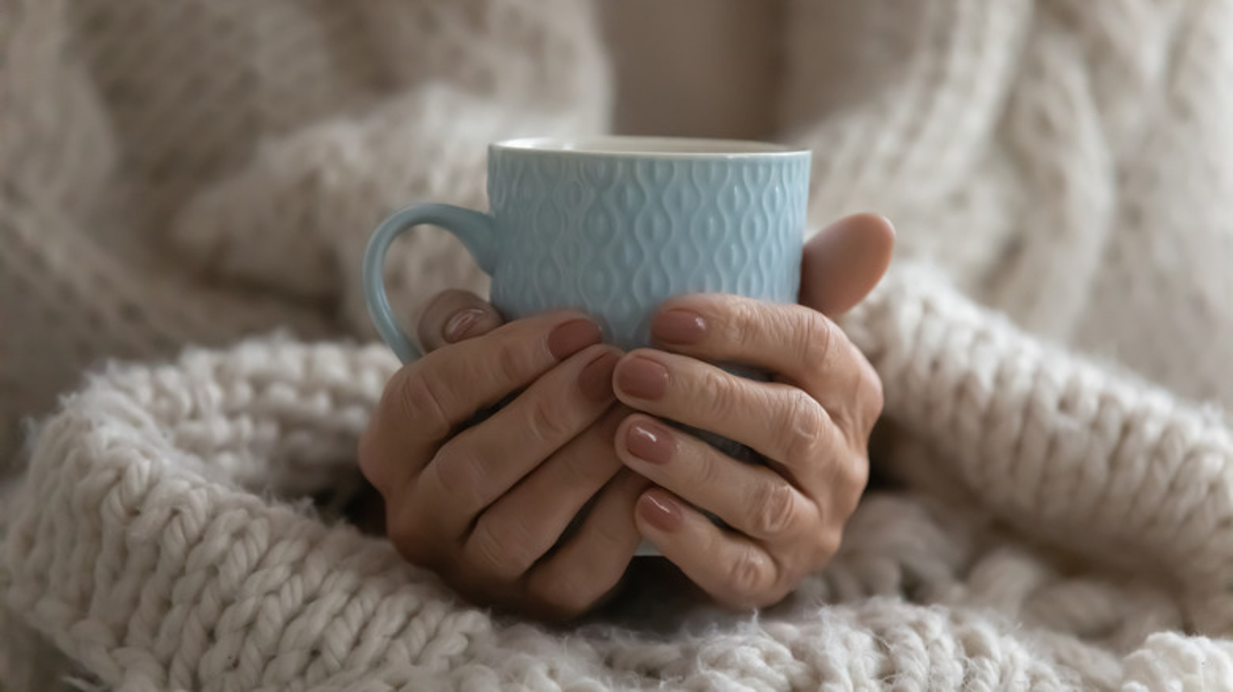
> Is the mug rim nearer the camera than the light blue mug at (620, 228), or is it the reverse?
The light blue mug
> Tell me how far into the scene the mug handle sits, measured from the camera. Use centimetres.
Approximately 41.4cm
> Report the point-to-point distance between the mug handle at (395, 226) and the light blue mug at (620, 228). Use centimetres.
Approximately 6.9cm
